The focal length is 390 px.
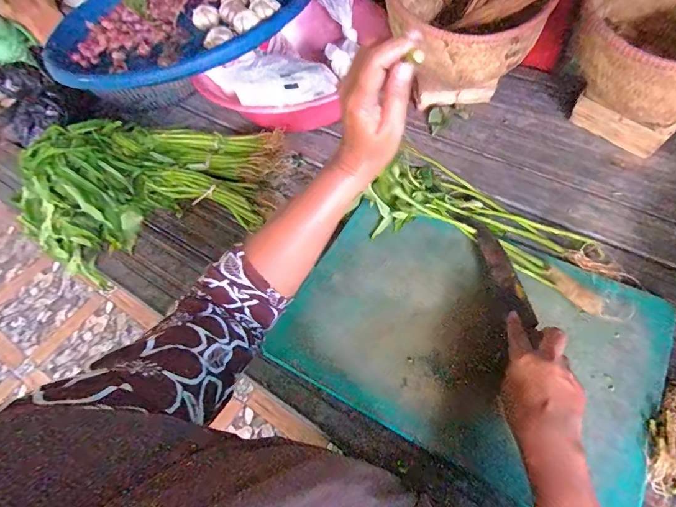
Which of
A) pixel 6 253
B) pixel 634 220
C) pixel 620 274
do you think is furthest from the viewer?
pixel 6 253

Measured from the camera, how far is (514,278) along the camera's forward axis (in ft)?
1.596

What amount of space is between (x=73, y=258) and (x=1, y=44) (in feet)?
5.400

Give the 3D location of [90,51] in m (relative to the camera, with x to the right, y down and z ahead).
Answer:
(-0.433, -0.358, 0.744)

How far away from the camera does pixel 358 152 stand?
361mm

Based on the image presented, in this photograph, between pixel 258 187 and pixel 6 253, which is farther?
pixel 6 253

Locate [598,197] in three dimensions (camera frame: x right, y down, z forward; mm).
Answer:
(392, -85, 550)

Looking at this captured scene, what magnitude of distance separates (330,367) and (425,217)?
25.5 cm

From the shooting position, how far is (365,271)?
54.5cm

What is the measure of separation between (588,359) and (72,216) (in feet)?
2.533

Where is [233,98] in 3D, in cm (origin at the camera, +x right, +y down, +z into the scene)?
(-16.2, -24.6, 64.2)

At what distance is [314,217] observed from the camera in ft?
1.295

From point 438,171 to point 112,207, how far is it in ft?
1.750

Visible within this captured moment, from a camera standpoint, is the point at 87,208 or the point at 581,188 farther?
the point at 87,208

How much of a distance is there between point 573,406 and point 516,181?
0.366 meters

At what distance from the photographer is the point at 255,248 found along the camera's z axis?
1.303 ft

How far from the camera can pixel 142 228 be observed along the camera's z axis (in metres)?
0.681

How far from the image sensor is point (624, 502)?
0.359 metres

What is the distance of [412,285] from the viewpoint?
51.8cm

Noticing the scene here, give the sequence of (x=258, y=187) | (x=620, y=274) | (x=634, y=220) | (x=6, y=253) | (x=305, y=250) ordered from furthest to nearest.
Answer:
(x=6, y=253) > (x=258, y=187) > (x=634, y=220) > (x=620, y=274) > (x=305, y=250)

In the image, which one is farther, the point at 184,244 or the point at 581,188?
the point at 184,244

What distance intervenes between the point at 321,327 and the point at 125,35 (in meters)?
0.699

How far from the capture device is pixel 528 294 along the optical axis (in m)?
0.488
